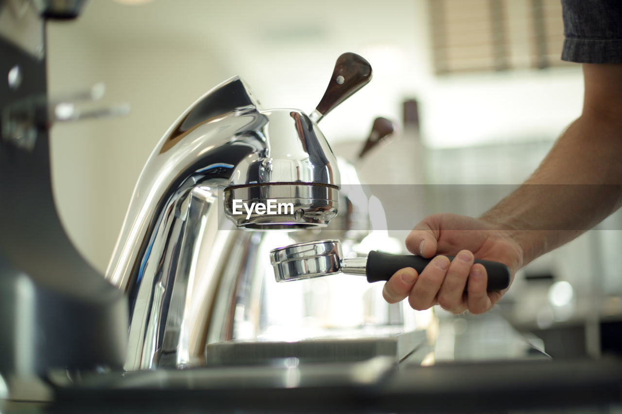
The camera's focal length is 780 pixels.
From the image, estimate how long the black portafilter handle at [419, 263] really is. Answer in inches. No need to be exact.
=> 5 in
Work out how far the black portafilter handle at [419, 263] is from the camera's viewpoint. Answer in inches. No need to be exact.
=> 30 in
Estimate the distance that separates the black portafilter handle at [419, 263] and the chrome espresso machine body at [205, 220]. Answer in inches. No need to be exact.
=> 8 in
